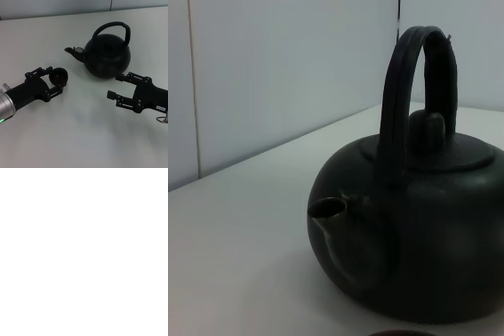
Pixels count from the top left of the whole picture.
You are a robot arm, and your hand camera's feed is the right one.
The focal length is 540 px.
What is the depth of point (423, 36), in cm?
29.1
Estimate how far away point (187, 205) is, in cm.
46.2
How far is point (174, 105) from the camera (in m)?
0.494
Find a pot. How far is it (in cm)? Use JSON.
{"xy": [430, 238], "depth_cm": 26.7}
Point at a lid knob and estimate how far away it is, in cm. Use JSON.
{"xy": [434, 125], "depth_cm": 30.0}
